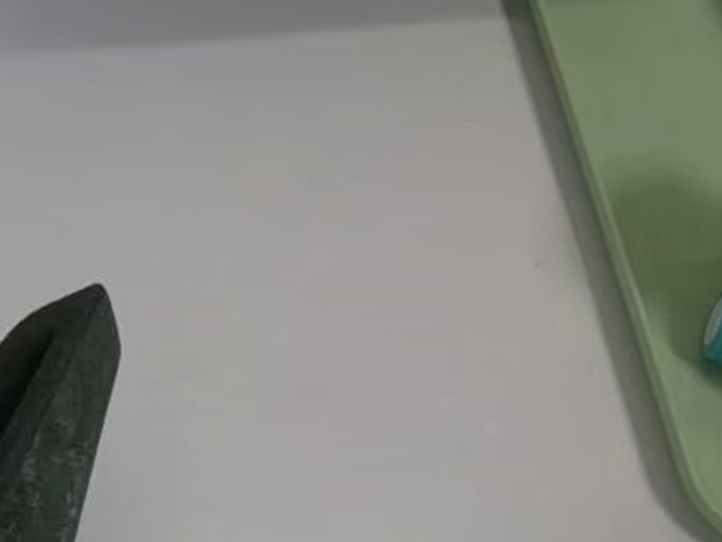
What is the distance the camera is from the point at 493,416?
0.352 m

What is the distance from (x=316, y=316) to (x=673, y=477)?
0.408 feet

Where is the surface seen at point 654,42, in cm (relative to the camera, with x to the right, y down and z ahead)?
(11.3, -8.6, 43.2)

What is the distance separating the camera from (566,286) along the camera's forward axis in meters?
0.378

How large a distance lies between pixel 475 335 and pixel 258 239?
0.078 metres

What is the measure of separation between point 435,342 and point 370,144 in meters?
0.079

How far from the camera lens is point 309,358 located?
1.169ft

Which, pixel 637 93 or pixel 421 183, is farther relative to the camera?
pixel 637 93

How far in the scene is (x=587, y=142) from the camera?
1.299 ft

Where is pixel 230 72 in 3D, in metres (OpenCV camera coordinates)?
(-0.045, -0.069, 0.410)

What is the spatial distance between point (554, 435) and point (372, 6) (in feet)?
0.588

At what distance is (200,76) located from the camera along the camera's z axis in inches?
16.06

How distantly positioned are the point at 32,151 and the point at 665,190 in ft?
0.711

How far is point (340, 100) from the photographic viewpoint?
40.8 centimetres

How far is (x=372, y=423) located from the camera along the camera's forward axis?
1.139 ft

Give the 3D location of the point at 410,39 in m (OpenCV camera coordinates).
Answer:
(0.020, -0.084, 0.425)

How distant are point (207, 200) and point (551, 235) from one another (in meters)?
0.116

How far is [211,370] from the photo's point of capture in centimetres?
35.2

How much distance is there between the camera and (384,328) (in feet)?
1.193
